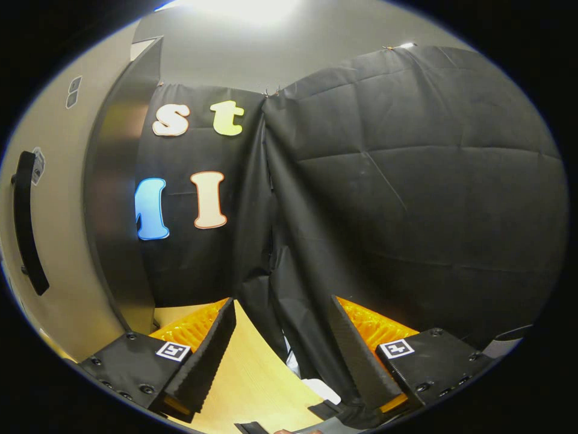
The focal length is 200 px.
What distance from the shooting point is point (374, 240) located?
577 millimetres

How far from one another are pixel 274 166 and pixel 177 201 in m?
0.52

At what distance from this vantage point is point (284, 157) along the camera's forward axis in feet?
2.93

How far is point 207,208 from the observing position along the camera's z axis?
891mm

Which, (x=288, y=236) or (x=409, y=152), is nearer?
(x=409, y=152)

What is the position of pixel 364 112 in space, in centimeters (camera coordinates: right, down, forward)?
(27.1, -41.9, 55.1)

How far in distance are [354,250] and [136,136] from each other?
818mm

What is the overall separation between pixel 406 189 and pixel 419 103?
335 millimetres

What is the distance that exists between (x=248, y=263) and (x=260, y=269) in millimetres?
75

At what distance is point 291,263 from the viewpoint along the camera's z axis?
950 millimetres

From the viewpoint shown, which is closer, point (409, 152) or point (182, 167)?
point (409, 152)

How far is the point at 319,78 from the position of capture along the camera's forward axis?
691mm

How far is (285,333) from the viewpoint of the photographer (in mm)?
896

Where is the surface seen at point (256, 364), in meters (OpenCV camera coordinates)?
(-0.092, 0.510, 0.415)

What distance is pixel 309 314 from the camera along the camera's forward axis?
82.6 cm

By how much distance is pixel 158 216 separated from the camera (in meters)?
0.69

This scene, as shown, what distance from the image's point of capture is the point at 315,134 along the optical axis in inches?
28.22

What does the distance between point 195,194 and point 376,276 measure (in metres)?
0.88

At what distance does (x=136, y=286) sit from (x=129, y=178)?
0.33m

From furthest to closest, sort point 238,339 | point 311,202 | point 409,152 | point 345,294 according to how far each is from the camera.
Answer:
point 311,202 → point 345,294 → point 238,339 → point 409,152

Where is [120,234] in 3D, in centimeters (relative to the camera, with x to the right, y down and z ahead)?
(-37.9, 4.3, 30.7)

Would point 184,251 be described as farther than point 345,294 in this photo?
Yes

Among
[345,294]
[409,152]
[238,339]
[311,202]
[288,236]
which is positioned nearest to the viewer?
[409,152]
